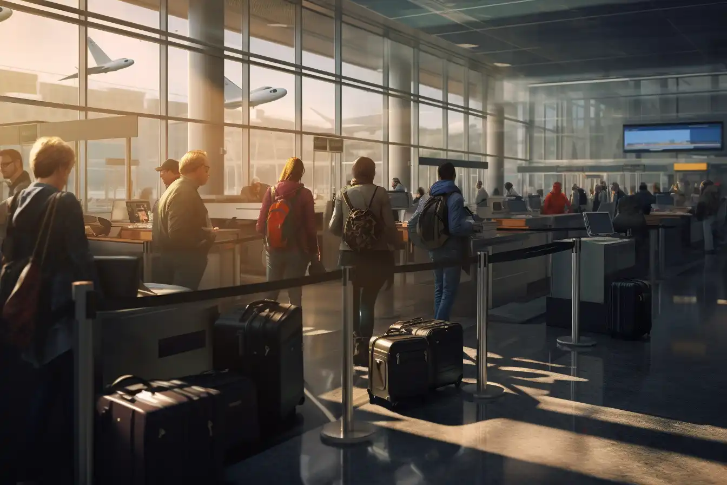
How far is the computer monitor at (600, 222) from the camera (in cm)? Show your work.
Opposite edges: (584, 223), (612, 223)
Real size ≈ 33.2 cm
Size in the image = 612 - 584 = 28 px
Focal length ≈ 730 px
Distance from the camera = focal length · real size / size in the image = 730 · 33.2 / 28 = 865.6 cm
